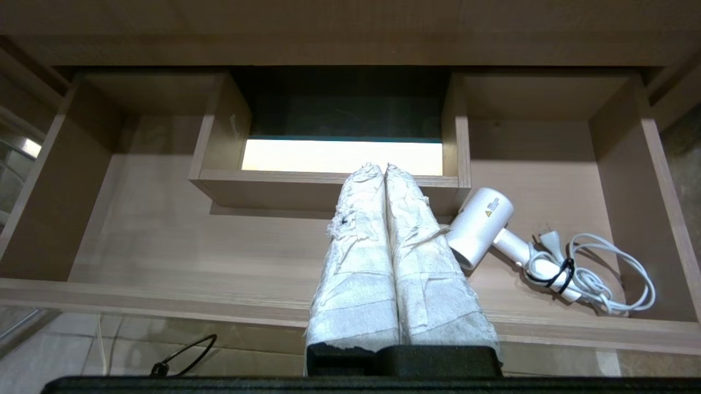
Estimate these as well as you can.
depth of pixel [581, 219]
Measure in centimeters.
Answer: 55.7 cm.
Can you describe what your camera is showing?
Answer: My two wrapped, whitish gripper fingers reach over an open light-wood drawer that holds a white hair dryer with its cord bundled up on the right side.
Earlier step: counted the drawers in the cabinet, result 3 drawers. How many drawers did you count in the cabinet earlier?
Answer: I counted 3 drawers in the cabinet.
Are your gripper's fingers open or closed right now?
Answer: Closed, fingers together
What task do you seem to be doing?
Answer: I seem to be working at an open drawer, perhaps to put away or take out an item.
